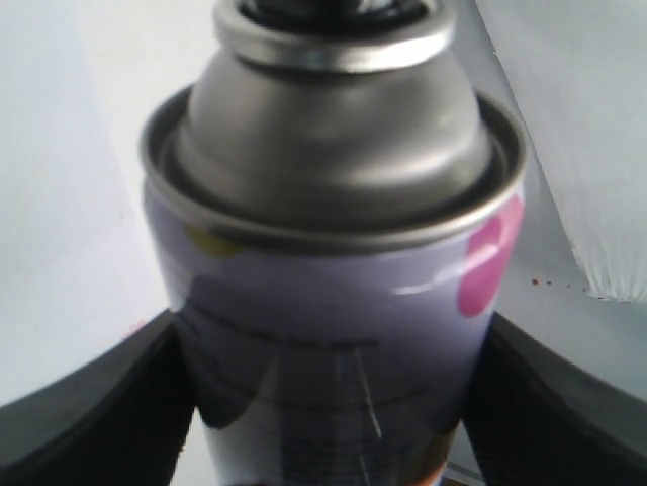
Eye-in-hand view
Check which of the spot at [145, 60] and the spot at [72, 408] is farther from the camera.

the spot at [145, 60]

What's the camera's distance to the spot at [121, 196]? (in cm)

~25.2 cm

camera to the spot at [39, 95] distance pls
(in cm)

~21.1 cm

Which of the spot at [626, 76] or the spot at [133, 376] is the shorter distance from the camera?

the spot at [133, 376]

